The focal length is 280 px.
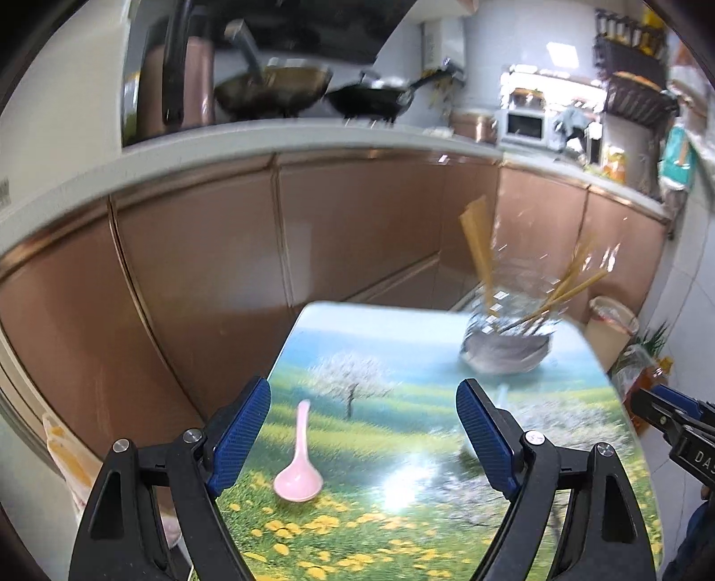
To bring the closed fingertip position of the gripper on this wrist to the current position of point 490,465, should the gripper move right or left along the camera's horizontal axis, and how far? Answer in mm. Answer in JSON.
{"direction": "right", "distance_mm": 43}

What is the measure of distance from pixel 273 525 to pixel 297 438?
112 millimetres

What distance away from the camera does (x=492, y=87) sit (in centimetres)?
125.1

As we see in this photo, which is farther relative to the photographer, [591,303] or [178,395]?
[591,303]

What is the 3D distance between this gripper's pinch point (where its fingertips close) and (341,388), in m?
0.261

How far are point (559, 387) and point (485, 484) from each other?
0.222 m

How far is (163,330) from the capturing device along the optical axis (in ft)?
1.108

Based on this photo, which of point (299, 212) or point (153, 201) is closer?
point (153, 201)

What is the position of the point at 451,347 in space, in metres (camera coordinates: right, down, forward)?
(0.150, 0.073, 0.445)

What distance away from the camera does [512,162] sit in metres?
1.034

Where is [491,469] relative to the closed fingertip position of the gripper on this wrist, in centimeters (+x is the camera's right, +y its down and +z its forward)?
(4.3, 2.0, -5.8)

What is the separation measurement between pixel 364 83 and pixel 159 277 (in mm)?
814

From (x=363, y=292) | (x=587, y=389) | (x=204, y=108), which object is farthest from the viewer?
(x=363, y=292)

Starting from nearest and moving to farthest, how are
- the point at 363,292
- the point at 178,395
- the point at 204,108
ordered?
the point at 204,108 < the point at 178,395 < the point at 363,292

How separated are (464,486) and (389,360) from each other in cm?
22.5

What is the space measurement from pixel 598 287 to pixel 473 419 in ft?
4.524

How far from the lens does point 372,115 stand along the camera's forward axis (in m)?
0.772

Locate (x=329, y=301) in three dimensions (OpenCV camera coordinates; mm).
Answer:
(-73, -5, 596)

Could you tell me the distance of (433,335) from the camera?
0.472 metres

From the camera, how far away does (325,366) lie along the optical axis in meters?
0.411

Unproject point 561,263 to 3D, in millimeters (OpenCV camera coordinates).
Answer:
(952, -197, 1063)

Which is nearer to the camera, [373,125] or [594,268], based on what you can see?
[373,125]

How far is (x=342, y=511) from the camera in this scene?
227mm

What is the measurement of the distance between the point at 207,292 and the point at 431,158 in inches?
25.15

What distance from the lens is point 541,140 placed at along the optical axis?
119.8 centimetres

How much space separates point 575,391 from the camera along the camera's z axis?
1.108ft

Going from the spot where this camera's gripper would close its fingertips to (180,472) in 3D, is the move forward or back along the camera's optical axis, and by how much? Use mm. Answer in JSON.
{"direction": "back", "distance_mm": 76}
